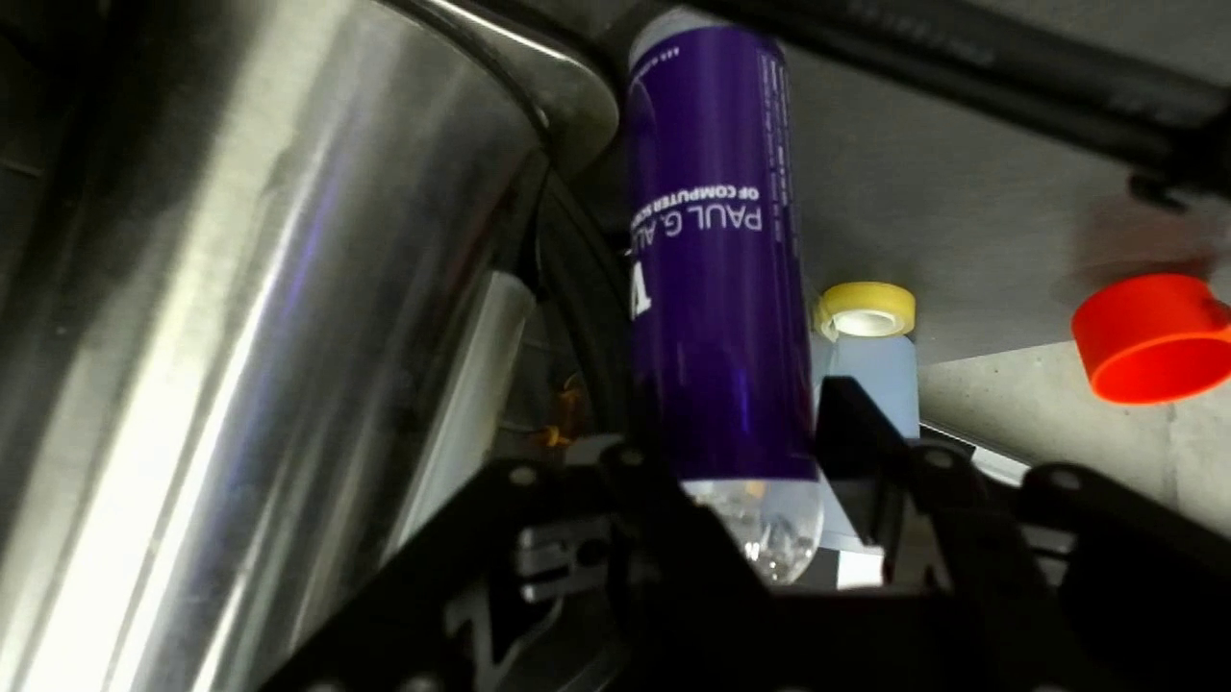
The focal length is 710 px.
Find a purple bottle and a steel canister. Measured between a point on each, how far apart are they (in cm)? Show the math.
Purple bottle: pixel (712, 240), depth ≈ 16.3 cm
Steel canister: pixel (240, 289), depth ≈ 18.6 cm
Gap across the image ≈ 12.2 cm
Depth gap = 18.6 - 16.3 = 2.3 cm
Total distance = √(gap across the image² + depth gap²) = √(12.2² + 2.3²) = 12.4 cm
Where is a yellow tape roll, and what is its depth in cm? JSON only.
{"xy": [869, 308], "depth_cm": 34.7}
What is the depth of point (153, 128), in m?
0.192
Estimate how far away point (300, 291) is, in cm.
19.0
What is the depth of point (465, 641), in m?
0.091
